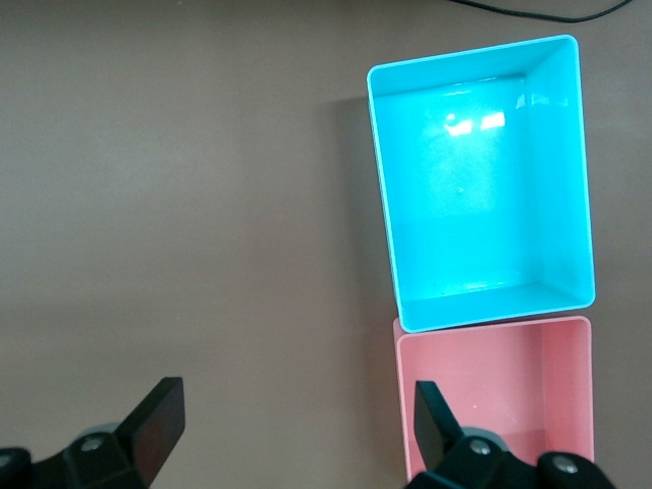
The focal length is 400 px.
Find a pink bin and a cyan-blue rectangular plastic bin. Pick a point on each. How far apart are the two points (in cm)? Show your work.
Pink bin: pixel (512, 379), depth ≈ 59.3 cm
Cyan-blue rectangular plastic bin: pixel (479, 129), depth ≈ 55.7 cm
Difference across the image ≈ 37.3 cm
Depth difference = 59.3 - 55.7 = 3.6 cm
Straight-line distance = sqrt(difference across the image^2 + depth difference^2) = sqrt(37.3^2 + 3.6^2) = 37.5 cm
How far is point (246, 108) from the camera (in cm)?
55.7
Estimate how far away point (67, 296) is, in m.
0.59
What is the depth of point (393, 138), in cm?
56.0
